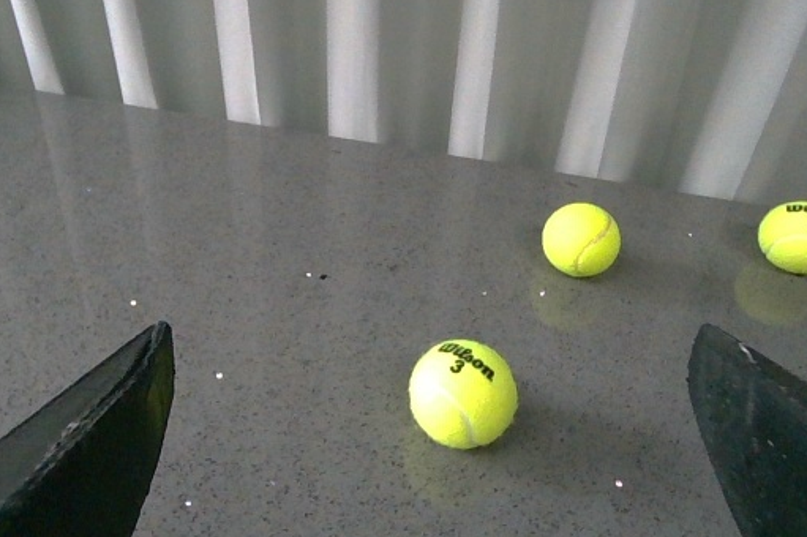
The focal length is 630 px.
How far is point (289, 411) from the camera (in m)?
0.421
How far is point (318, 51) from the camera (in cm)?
74.4
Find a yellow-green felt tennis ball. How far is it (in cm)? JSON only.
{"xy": [461, 389], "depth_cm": 37.8}
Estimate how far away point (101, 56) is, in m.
0.838
